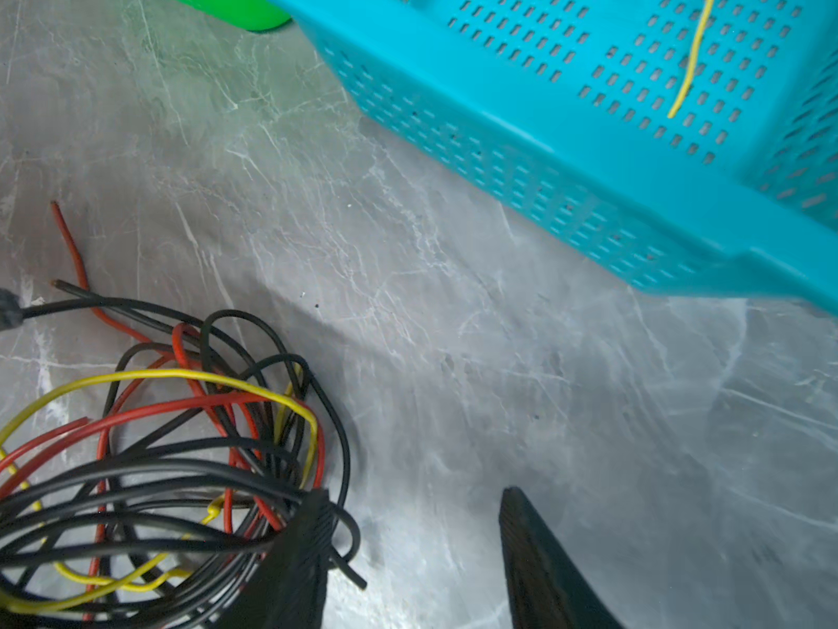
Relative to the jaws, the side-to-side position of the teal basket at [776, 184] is 6in right.
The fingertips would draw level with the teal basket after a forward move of 4in.
